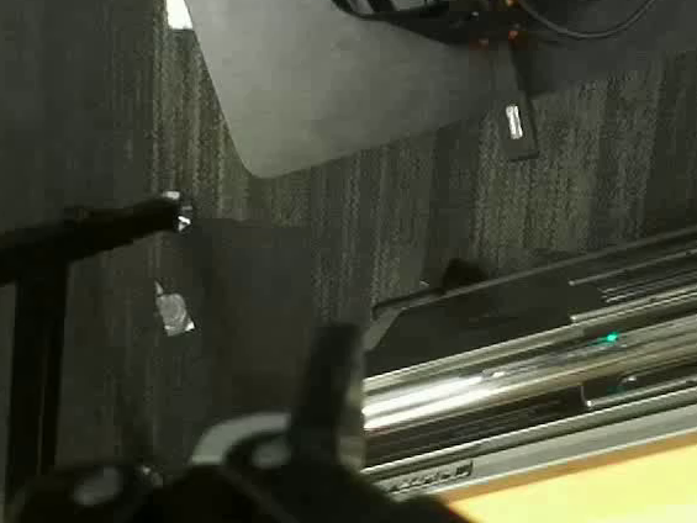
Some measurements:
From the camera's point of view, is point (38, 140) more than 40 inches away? yes
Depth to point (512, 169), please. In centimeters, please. 131.6 centimeters
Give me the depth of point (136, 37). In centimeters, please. 141.0 centimeters
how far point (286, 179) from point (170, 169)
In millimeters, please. 180 millimeters
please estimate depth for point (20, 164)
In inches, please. 58.6 inches
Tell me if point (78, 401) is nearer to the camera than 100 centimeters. no
